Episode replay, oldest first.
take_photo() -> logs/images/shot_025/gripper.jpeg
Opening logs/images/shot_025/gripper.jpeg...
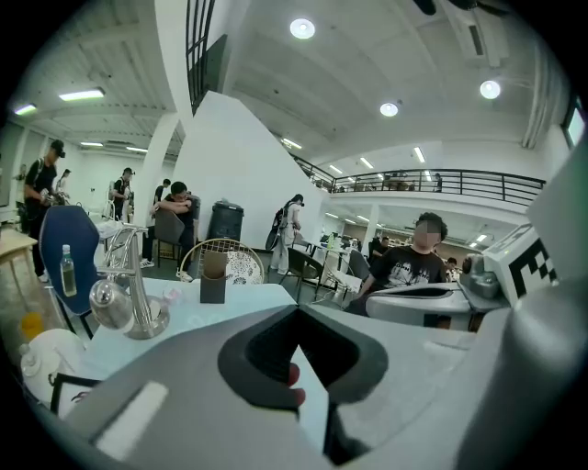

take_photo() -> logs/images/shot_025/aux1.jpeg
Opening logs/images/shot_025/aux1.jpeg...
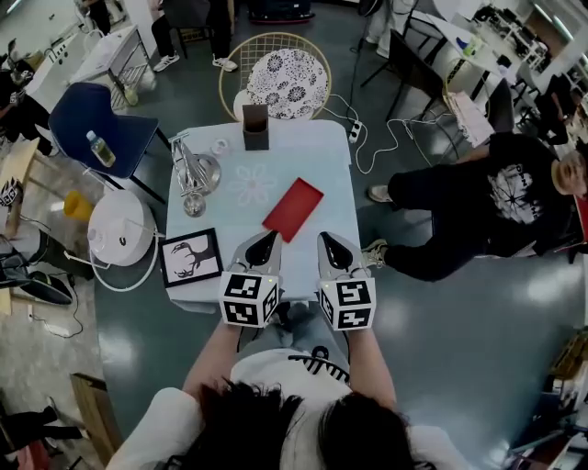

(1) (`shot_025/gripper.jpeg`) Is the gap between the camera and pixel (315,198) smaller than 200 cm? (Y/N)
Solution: N.
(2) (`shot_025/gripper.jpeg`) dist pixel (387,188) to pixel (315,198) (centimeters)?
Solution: Roughly 273 cm.
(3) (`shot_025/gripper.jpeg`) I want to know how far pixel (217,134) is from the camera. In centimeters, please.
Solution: Roughly 233 cm.
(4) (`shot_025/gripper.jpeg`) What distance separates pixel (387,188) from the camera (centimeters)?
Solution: Roughly 420 cm.
